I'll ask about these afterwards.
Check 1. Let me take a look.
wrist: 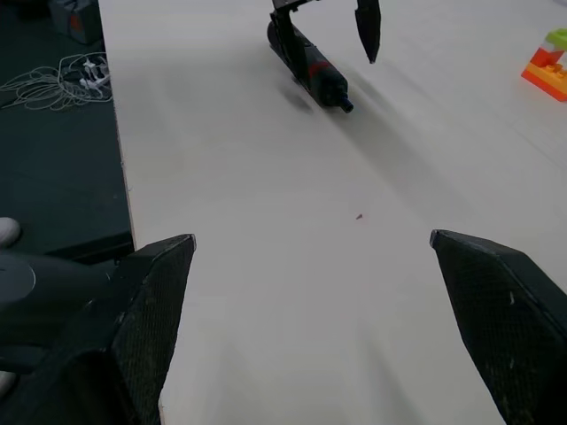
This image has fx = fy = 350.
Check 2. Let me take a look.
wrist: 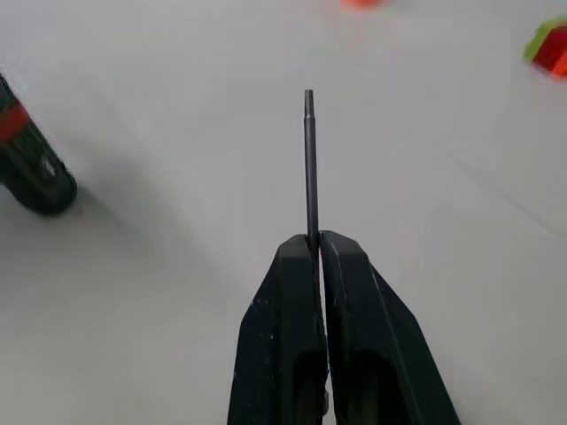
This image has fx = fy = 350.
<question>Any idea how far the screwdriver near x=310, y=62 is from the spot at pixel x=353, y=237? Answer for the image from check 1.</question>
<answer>about 18.3 cm</answer>
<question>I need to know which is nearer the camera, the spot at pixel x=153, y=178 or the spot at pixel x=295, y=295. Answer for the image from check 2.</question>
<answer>the spot at pixel x=295, y=295</answer>
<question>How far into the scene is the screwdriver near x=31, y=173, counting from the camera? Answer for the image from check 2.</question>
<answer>about 19.4 cm</answer>
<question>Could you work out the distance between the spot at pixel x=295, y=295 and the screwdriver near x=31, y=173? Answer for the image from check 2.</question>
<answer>about 19.5 cm</answer>
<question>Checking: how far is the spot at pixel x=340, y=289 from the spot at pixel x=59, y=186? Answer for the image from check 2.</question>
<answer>about 20.5 cm</answer>
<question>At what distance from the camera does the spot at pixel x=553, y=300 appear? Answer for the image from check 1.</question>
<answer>about 6.3 cm</answer>
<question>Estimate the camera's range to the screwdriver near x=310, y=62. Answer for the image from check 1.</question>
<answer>about 33.5 cm</answer>
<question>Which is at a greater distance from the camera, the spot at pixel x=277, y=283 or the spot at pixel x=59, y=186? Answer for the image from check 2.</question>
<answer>the spot at pixel x=59, y=186</answer>
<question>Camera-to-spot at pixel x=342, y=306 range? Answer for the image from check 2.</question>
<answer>about 6.6 cm</answer>
